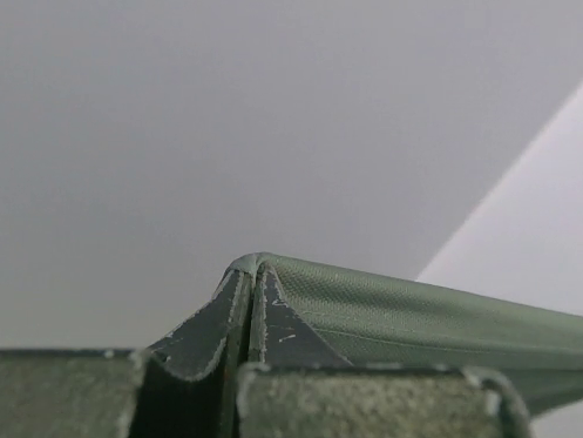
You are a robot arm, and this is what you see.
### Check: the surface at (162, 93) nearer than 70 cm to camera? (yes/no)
Yes

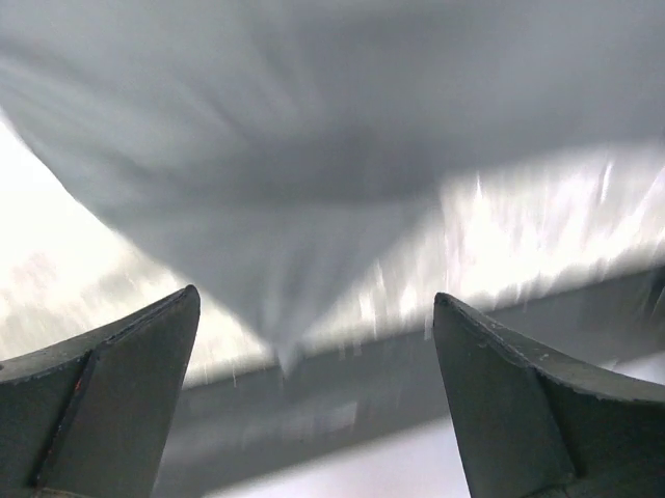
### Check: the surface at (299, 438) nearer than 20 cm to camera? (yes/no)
No

